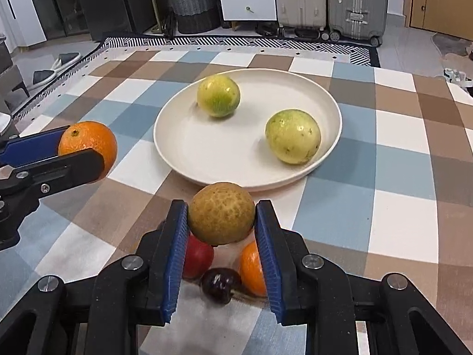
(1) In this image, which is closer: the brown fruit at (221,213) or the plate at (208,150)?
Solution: The brown fruit is closest.
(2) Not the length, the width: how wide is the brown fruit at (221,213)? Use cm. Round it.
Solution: Probably around 3 centimeters.
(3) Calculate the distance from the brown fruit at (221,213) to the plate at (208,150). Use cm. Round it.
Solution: Somewhere around 19 centimeters.
